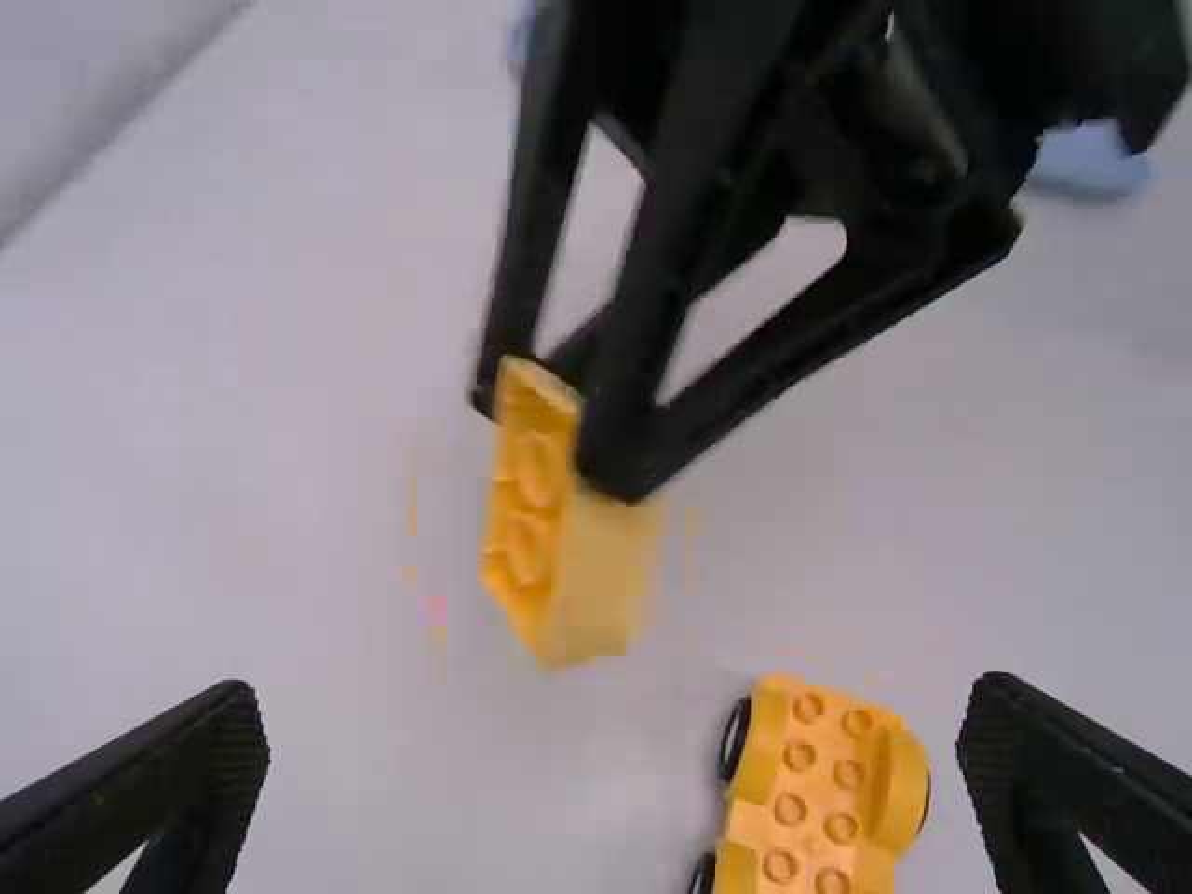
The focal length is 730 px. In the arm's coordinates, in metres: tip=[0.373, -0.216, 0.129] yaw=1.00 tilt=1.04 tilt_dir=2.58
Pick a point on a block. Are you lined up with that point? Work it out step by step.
Block: pixel (561, 524)
Where the gripper would land if lowered vertically: (622, 841)
Offset right in the picture ≈ -0.008 m
Offset up in the picture ≈ 0.031 m
Picture right, in the arm's axes = (cos(yaw), sin(yaw)) = (cos(1.00), sin(1.00)) = (0.540, 0.841)
Picture up, in the arm's axes = (-sin(yaw), cos(yaw)) = (-0.841, 0.540)
Move = offset right × picture right + offset up × picture up = -0.008 × (0.540, 0.841) + 0.031 × (-0.841, 0.540) = (-0.030, 0.010) m
New position = tip + move = (0.373, -0.216) + (-0.030, 0.010) = (0.343, -0.206) m
Length of the move = √((-0.030)² + 0.010²) = 0.032 m
Lined up (within 0.02 m)? 0.032 ≥ 0.02, so no
